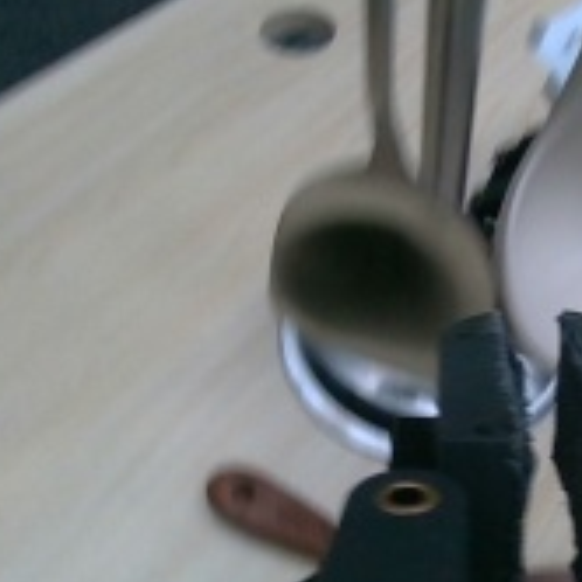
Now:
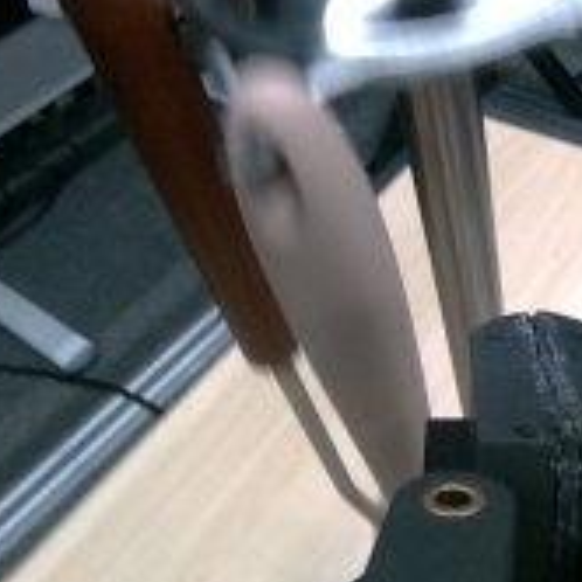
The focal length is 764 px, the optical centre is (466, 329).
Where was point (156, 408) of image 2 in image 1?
hidden
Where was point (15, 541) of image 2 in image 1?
out of view
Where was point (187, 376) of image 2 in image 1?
hidden
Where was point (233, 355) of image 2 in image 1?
[114, 39]
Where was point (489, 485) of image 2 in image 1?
on the gripper
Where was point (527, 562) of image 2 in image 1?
on the gripper
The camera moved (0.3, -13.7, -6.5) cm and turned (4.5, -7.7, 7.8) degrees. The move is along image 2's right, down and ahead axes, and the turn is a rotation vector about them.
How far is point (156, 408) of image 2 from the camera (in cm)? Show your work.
Same point in image 1: hidden, so can't triangulate
Depth ≈ 140.3 cm
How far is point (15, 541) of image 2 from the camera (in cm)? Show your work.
Same point in image 1: out of view, so can't triangulate
Depth ≈ 127.3 cm
